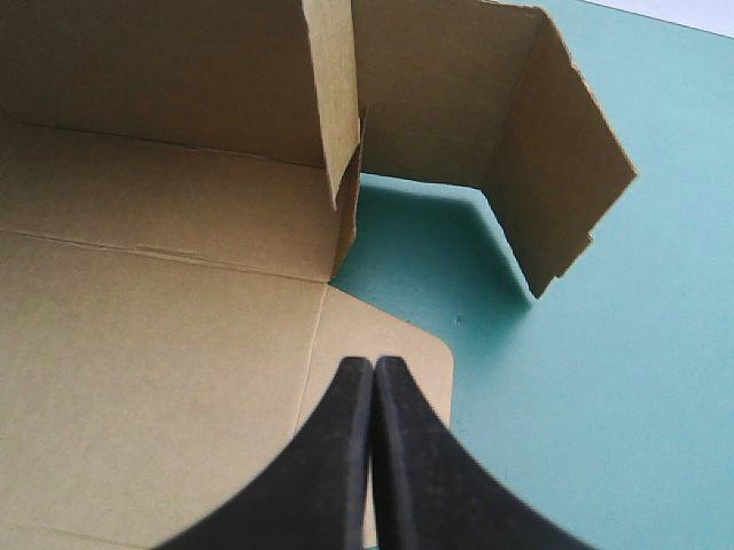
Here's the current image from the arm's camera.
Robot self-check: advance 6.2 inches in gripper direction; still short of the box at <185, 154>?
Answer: Yes.
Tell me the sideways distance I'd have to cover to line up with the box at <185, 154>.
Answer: Left 5.7 inches.
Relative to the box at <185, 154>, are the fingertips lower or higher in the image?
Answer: Lower.
